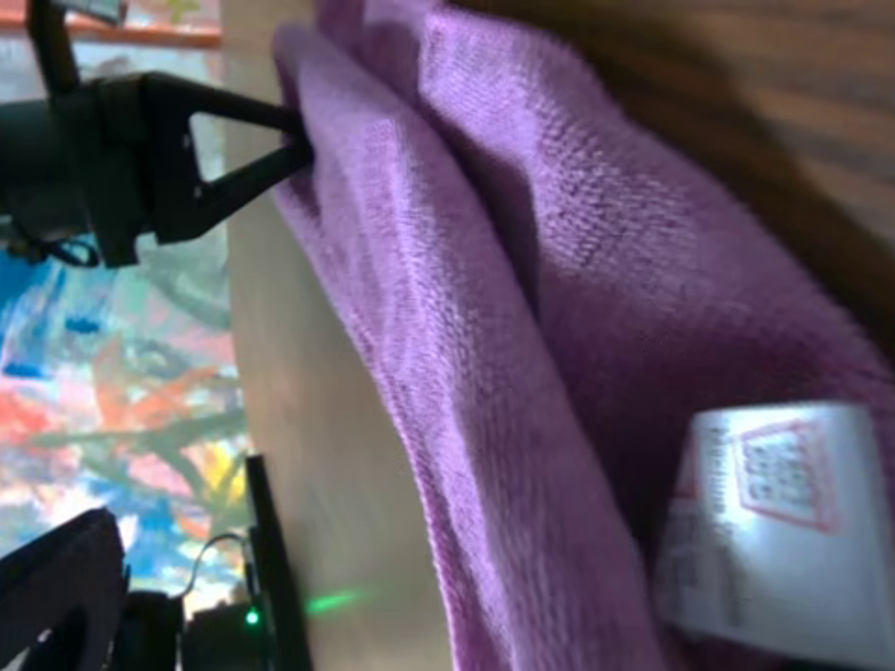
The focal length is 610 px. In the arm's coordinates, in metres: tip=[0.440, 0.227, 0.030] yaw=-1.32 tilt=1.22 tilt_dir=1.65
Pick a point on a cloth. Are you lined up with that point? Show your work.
Cloth: pixel (573, 301)
Spot straight below the gripper: (622, 501)
Offset right in the picture ≈ -0.004 m
Offset up in the picture ≈ 0.037 m
Picture right, in the arm's axes = (cos(yaw), sin(yaw)) = (cos(-1.32), sin(-1.32)) = (0.248, -0.969)
Picture up, in the arm's axes = (-sin(yaw), cos(yaw)) = (0.969, 0.248)
Move = offset right · picture right + offset up · picture up = -0.004 · (0.248, -0.969) + 0.037 · (0.969, 0.248) = (0.035, 0.013) m
New position = tip + move = (0.440, 0.227) + (0.035, 0.013) = (0.475, 0.240) m
Length of the move = √(0.035² + 0.013²) = 0.037 m
Lined up (within 0.02 m)? 0.037 ≥ 0.02, so no
